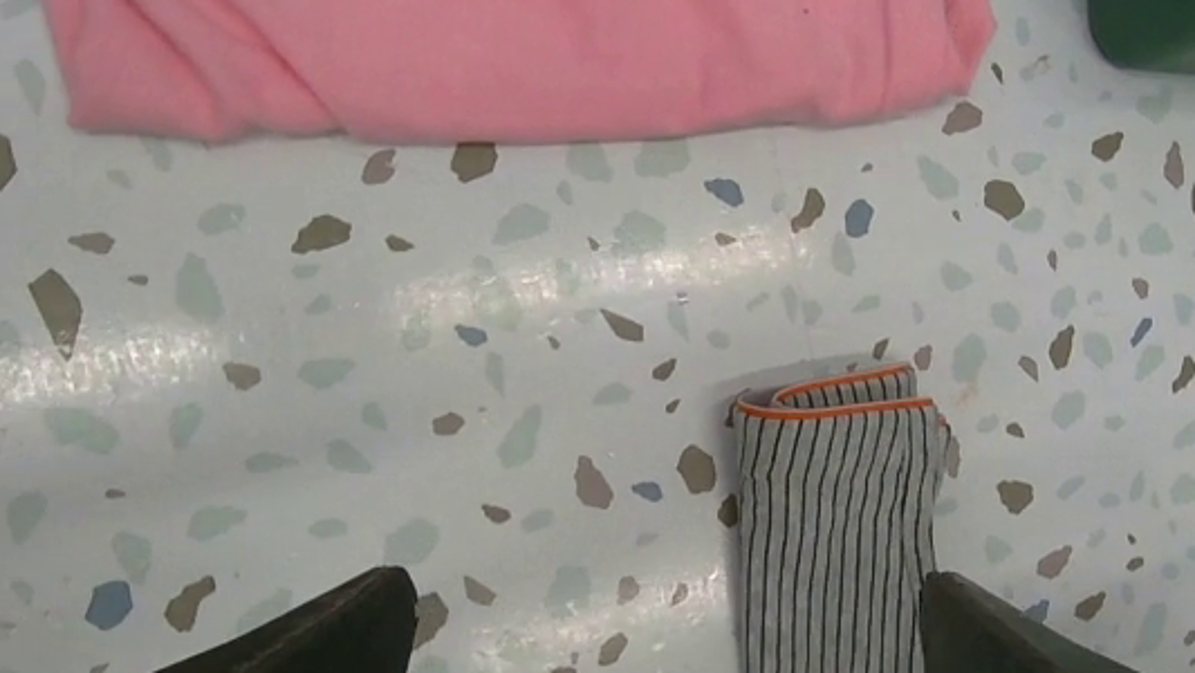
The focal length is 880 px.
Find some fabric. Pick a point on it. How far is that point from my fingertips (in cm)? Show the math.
Where the fingertips would meet: at (665, 589), depth ≈ 14.8 cm
Fabric: at (418, 21), depth ≈ 27.9 cm
Ahead = object depth − fingertip depth = 27.9 − 14.8 = 13.1 cm
Right of the fingertips ≈ -8.7 cm
Down from the fingertips ≈ -16.1 cm
Straight-line distance = √(ahead² + right² + down²) = √(13.1² + (-8.7)² + (-16.1)²) = 22.5 cm
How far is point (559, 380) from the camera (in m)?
0.313
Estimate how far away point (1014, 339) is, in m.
0.378
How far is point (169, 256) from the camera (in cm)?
26.9
